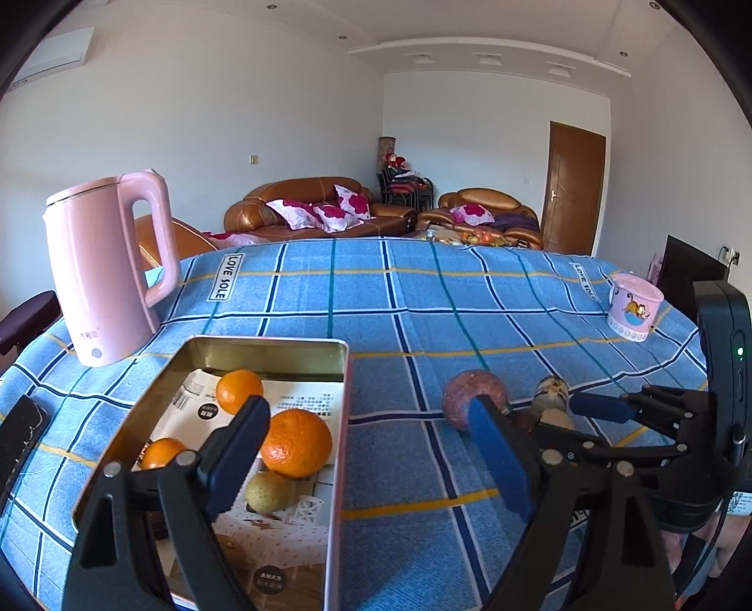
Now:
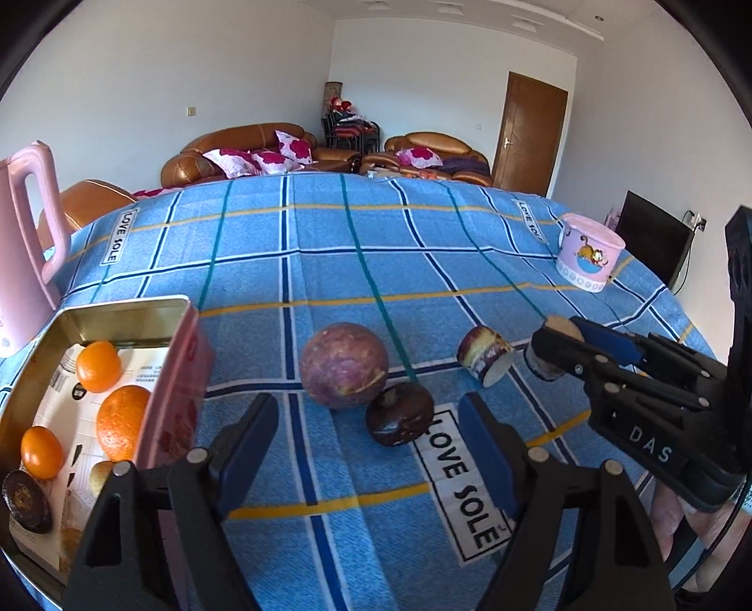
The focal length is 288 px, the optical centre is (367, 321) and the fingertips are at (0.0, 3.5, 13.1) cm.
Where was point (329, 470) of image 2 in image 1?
[464, 474]
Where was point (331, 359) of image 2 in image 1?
[478, 395]
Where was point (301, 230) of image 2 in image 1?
[405, 291]
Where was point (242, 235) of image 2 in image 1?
[354, 292]
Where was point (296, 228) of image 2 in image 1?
[401, 289]
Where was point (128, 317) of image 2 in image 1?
[254, 351]
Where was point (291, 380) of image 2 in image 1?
[425, 412]
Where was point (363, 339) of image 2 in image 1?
[497, 383]
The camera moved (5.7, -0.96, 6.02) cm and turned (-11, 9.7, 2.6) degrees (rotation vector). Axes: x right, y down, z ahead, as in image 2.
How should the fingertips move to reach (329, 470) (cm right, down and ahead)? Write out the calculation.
Same point in image 1: (464, 474)
Lens distortion: too large to triangulate
Depth by eye ≈ 13.0 cm
Right of the camera ≈ -1.9 cm
Down from the camera ≈ 7.5 cm
From the fingertips = (right, down, depth) - fingertips = (-1.9, 7.5, 13.0) - (0.0, 3.5, 13.1) = (-1.9, 4.0, -0.1) cm
Between the fingers? no
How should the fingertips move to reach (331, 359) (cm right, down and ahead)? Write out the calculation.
Same point in image 1: (478, 395)
Lens distortion: too large to triangulate
Depth by eye ≈ 13.9 cm
Right of the camera = (x - centre x) * depth / focal length = (331 - 367) * 13.9 / 288 = -1.7 cm
Down from the camera = (y - centre y) * depth / focal length = (359 - 321) * 13.9 / 288 = 1.8 cm
From the fingertips = (right, down, depth) - fingertips = (-1.7, 1.8, 13.9) - (0.0, 3.5, 13.1) = (-1.7, -1.7, 0.8) cm
Between the fingers? maybe
